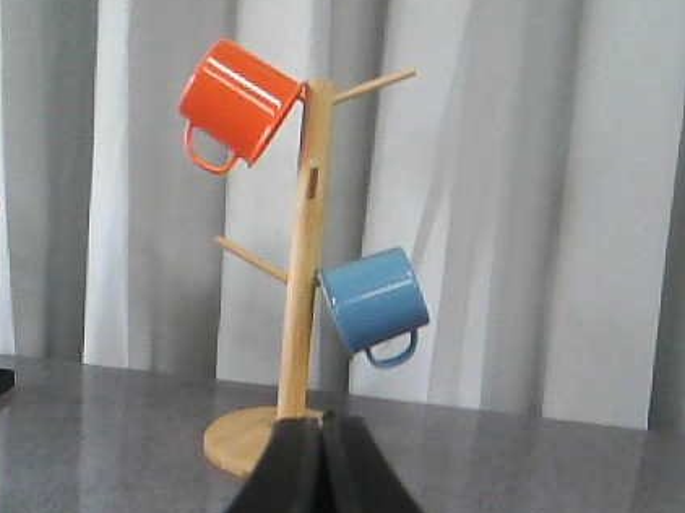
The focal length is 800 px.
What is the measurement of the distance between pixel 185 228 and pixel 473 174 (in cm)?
28.4

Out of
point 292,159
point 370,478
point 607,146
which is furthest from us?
point 292,159

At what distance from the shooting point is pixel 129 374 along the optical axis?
772 mm

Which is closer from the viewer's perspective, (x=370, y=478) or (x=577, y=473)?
(x=370, y=478)

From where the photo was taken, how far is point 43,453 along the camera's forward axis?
0.583 meters

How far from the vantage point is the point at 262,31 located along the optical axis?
0.732 meters

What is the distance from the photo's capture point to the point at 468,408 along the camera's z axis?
0.762m

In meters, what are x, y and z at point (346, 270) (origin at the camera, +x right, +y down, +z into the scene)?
(0.003, 0.010, 0.599)

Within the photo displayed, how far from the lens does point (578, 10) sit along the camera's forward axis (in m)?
0.703

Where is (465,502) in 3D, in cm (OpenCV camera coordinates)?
(8.7, 17.6, 57.1)

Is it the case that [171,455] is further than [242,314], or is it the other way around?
[242,314]

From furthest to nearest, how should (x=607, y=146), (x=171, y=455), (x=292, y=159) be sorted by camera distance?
(x=292, y=159), (x=607, y=146), (x=171, y=455)

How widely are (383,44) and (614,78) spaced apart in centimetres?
20.1

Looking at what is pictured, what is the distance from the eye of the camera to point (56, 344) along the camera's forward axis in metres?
0.826

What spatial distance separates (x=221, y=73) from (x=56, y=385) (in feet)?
1.127

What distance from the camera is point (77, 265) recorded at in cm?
81.6

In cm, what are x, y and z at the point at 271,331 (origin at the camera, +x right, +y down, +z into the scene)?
(-6.9, 7.4, 77.8)

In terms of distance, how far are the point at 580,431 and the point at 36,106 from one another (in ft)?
1.958

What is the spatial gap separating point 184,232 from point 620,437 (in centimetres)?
45.2

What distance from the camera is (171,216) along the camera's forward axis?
785 millimetres

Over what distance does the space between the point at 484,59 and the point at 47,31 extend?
0.415 meters

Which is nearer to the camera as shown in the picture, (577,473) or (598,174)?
(577,473)

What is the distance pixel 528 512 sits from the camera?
56.6cm
